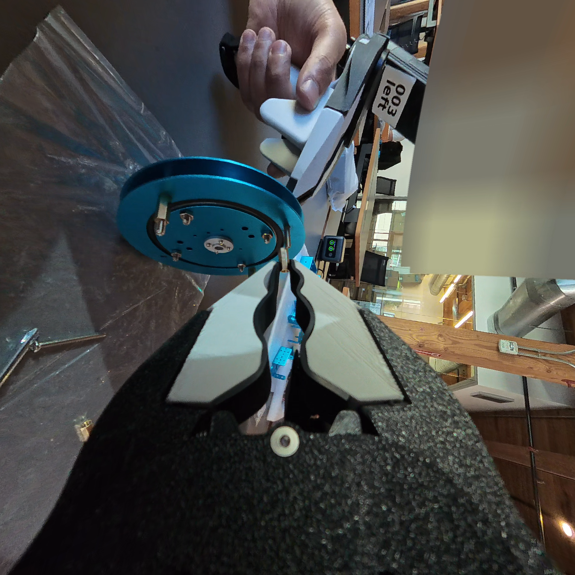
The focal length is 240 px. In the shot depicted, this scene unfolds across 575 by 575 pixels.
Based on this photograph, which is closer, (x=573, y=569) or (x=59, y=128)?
(x=59, y=128)

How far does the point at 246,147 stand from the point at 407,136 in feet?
0.578

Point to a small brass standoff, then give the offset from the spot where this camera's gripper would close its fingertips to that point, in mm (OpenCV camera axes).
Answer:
(284, 255), offset (-1, -3, -16)

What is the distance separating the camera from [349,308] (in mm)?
96

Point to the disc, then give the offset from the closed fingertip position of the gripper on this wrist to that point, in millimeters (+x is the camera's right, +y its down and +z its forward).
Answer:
(199,199), offset (-45, -30, -28)

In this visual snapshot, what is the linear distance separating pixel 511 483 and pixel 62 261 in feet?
19.922

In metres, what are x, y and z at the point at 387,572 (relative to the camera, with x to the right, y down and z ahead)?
(0.015, 0.043, 0.037)

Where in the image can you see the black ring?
[217, 204]

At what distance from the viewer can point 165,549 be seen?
3.8cm

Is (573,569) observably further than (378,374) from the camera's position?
Yes

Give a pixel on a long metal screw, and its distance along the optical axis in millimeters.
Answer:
[66, 340], 143 millimeters

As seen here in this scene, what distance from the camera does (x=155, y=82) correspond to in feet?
0.572

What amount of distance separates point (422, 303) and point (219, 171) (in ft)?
16.968

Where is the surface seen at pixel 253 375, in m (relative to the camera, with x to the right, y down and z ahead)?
(-0.010, 0.026, 0.070)

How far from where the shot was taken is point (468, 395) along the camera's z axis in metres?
4.168

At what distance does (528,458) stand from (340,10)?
5125mm

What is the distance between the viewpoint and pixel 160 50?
174 mm

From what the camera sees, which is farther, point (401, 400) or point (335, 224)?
point (335, 224)

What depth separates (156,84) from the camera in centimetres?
17.5

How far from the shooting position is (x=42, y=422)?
13.8 centimetres

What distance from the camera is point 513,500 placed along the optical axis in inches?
146.35
